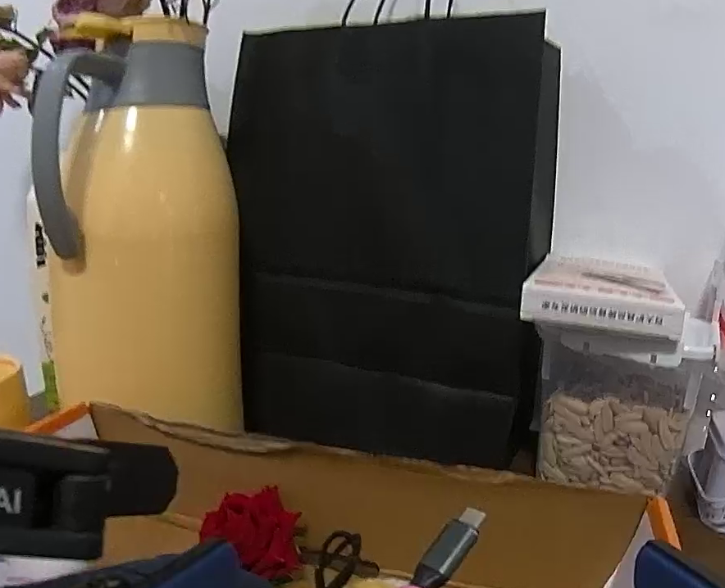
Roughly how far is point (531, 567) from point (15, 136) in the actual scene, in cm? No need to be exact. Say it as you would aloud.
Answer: Eighty-five centimetres
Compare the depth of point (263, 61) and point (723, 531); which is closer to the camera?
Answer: Point (723, 531)
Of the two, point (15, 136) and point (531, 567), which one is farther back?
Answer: Point (15, 136)
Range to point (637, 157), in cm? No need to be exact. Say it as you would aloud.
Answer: Forty-six centimetres
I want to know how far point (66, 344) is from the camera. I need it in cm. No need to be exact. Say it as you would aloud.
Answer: Thirty-seven centimetres
